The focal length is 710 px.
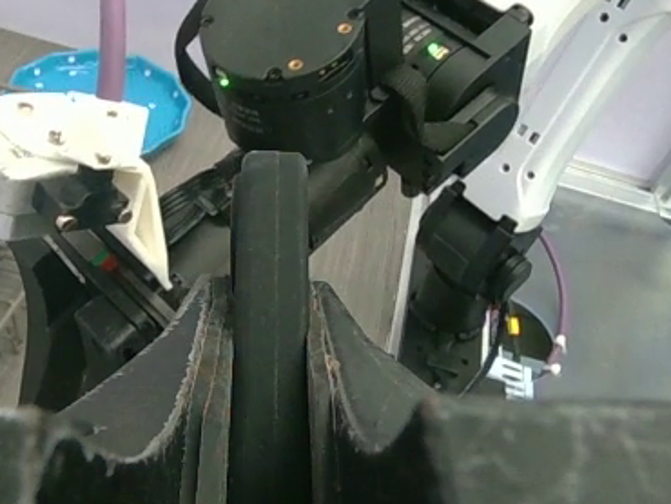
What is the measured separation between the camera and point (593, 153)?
873mm

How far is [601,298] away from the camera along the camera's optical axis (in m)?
0.73

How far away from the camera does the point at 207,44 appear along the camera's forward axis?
8.91 inches

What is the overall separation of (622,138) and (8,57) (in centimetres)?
72.8

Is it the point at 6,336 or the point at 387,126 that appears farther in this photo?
the point at 6,336

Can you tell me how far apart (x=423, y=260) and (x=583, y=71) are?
263 mm

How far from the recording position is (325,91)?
23.1cm

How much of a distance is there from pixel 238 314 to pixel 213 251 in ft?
0.53

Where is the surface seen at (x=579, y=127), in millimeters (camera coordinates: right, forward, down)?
(168, 500, -86)

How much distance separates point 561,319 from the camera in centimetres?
68.8

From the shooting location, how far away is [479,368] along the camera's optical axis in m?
0.62

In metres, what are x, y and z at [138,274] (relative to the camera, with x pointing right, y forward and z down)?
(-0.067, 0.239, 0.008)

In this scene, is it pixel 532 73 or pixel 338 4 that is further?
pixel 532 73

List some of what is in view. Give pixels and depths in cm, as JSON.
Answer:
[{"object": "edge-on phone", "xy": [272, 365], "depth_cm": 10.6}]

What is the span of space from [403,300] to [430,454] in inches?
24.69

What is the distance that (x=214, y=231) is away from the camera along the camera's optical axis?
0.897 feet

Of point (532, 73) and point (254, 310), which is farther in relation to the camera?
point (532, 73)

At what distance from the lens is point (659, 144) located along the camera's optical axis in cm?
84.7
